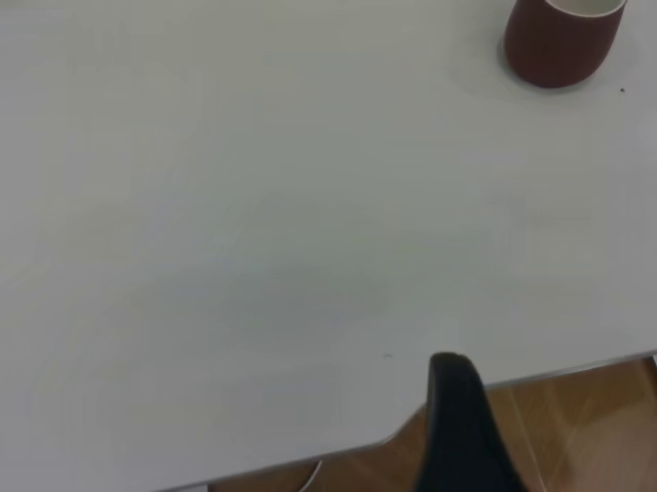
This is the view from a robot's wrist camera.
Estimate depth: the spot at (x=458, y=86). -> 599 mm
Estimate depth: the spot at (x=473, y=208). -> 543 mm
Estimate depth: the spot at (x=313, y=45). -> 621 mm
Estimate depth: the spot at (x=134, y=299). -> 506 mm
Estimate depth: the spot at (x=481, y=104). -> 591 mm
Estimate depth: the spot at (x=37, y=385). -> 476 mm
